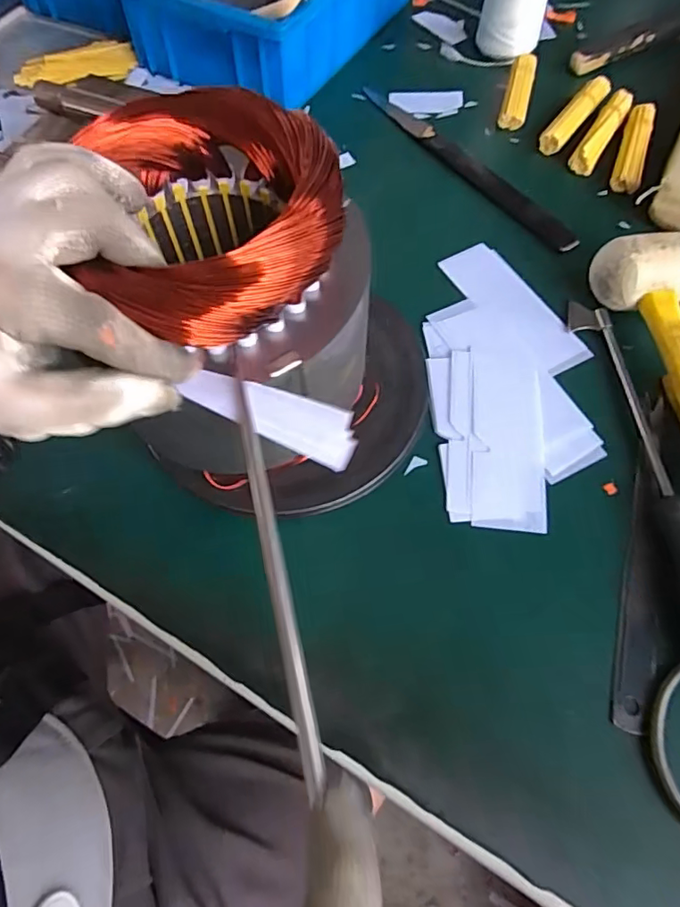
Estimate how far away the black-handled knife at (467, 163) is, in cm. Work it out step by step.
Edges: (365, 87), (573, 248)
True size across the line of sight ≈ 23.4 cm
Size in pixels = √((573 - 365)² + (248 - 87)²) = 263 px
Focal length ≈ 540 px
Distance = focal length · true size / size in pixels = 540 · 23.4 / 263 = 48.0 cm
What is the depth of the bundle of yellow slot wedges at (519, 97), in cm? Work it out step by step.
Edges: (527, 54), (508, 131)
True size across the line of sight ≈ 7.5 cm
Size in pixels = √((527 - 508)² + (131 - 54)²) = 79 px
Distance = focal length · true size / size in pixels = 540 · 7.5 / 79 = 51.3 cm
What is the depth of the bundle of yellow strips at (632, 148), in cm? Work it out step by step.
Edges: (643, 103), (622, 193)
True size across the line of sight ≈ 7.9 cm
Size in pixels = √((643 - 622)² + (193 - 103)²) = 92 px
Distance = focal length · true size / size in pixels = 540 · 7.9 / 92 = 46.4 cm
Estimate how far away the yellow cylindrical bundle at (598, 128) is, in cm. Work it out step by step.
Edges: (627, 90), (575, 174)
True size across the line of sight ≈ 8.7 cm
Size in pixels = √((627 - 575)² + (174 - 90)²) = 99 px
Distance = focal length · true size / size in pixels = 540 · 8.7 / 99 = 47.5 cm
